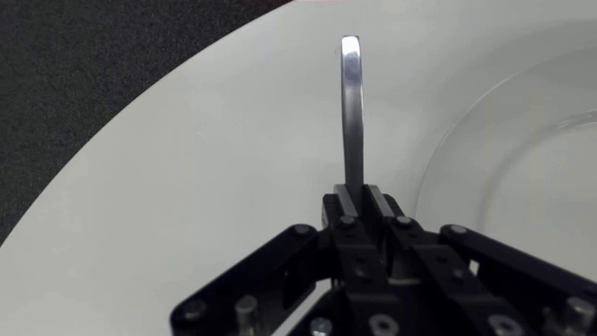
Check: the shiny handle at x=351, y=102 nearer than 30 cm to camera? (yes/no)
Yes
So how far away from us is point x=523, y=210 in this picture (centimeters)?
21.1 cm
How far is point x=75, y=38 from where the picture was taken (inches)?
59.3 in
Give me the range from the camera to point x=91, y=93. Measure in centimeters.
143.8 cm
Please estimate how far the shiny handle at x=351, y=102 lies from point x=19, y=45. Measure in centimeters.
208.1 cm
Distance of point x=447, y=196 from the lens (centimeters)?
21.2 cm
